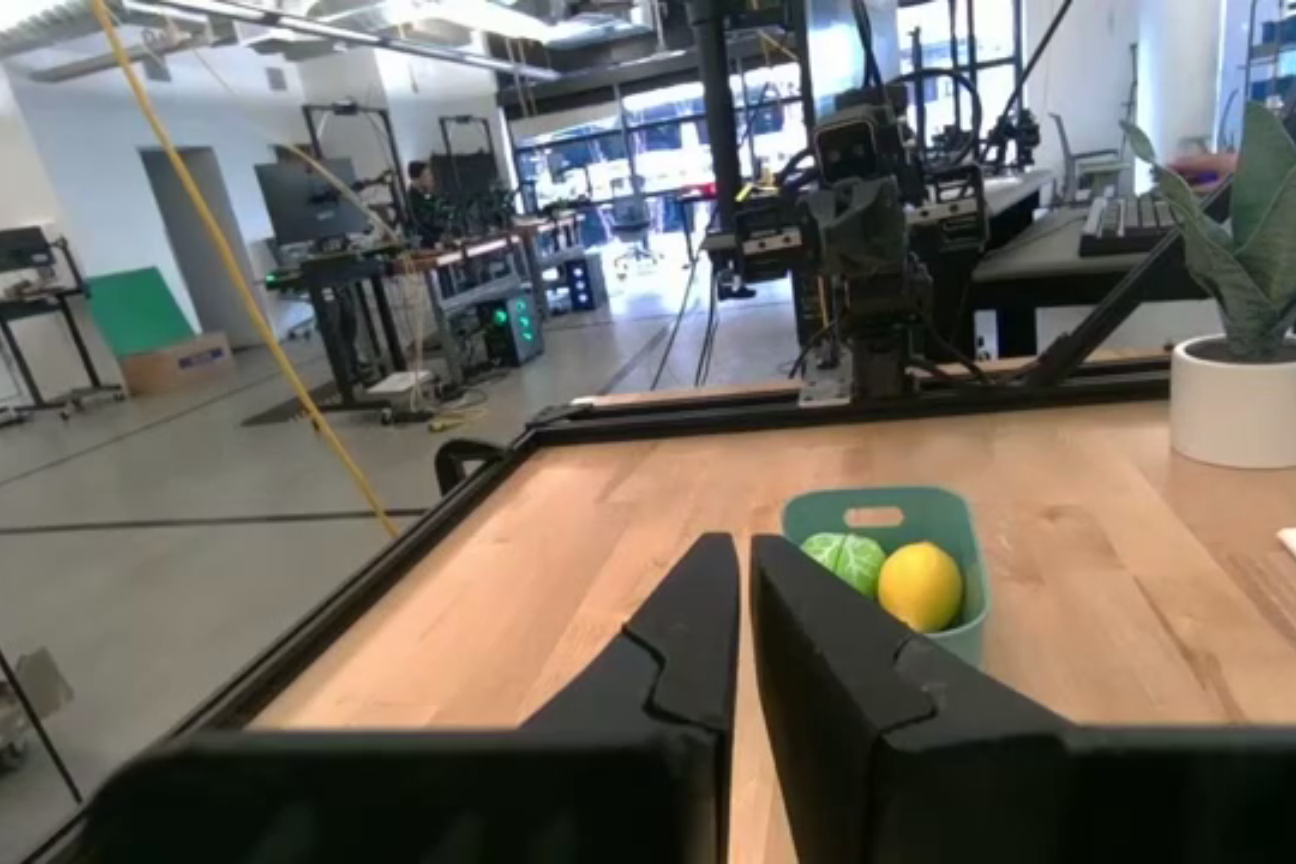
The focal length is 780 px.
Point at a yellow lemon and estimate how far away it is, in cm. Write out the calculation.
Pixel: (922, 579)
Opposite edges: (886, 560), (957, 610)
Span in pixels = sqrt((957 - 886)^2 + (610 - 560)^2) = 87 px
Actual span ≈ 4.4 cm
Depth = focal length * actual span / span in pixels = 780 * 4.4 / 87 = 39.4 cm
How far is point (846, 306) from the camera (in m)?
0.732
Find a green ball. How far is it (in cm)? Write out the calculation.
Pixel: (848, 553)
Opposite edges: (821, 533), (880, 575)
Span in pixels = sqrt((880 - 821)^2 + (575 - 533)^2) = 72 px
Actual span ≈ 4.1 cm
Depth = focal length * actual span / span in pixels = 780 * 4.1 / 72 = 44.4 cm
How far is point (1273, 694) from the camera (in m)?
0.339
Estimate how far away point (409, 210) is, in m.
4.707
